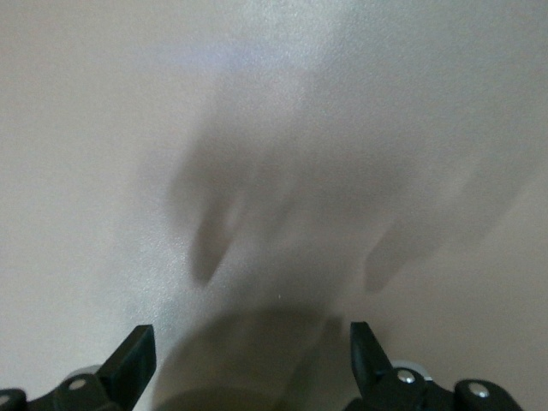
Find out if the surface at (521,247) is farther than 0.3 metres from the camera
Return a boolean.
false
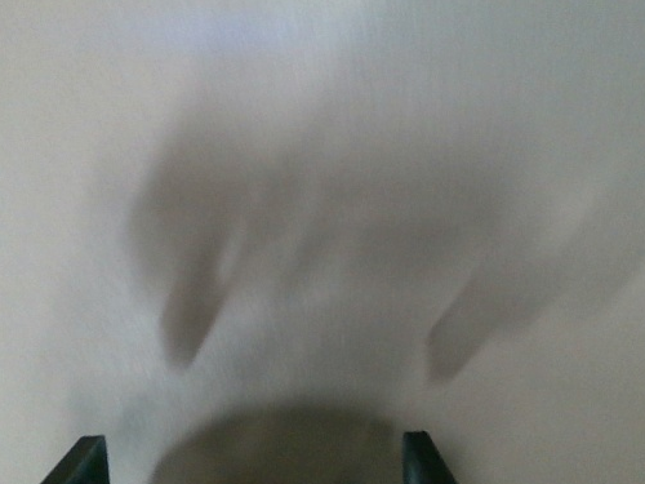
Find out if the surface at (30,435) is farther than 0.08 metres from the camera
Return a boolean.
true
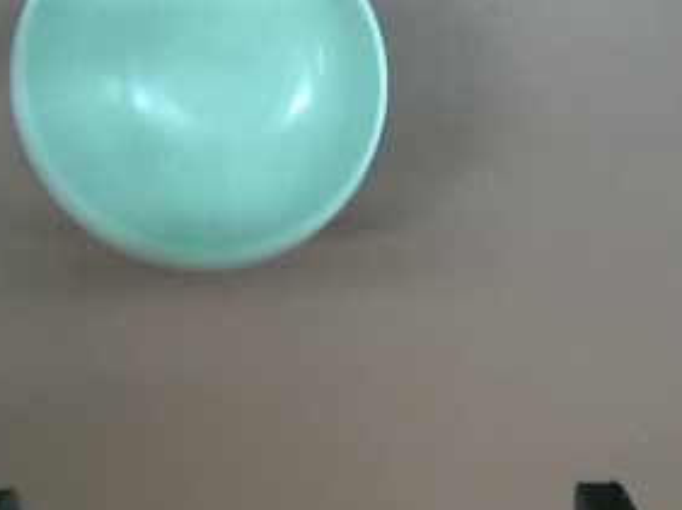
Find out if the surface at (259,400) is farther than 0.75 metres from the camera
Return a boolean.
false
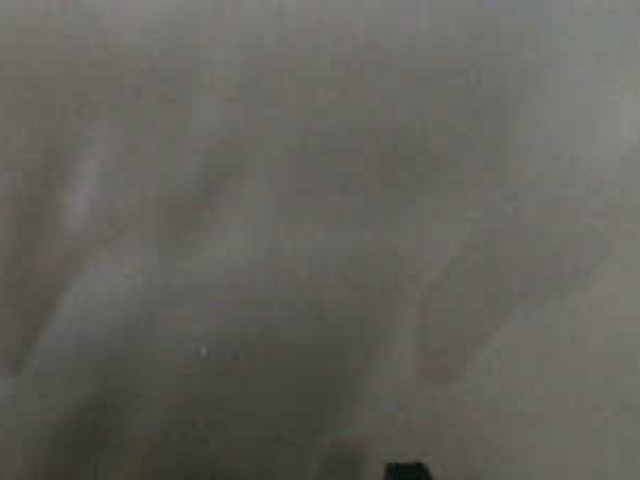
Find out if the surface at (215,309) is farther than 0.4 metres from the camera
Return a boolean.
false
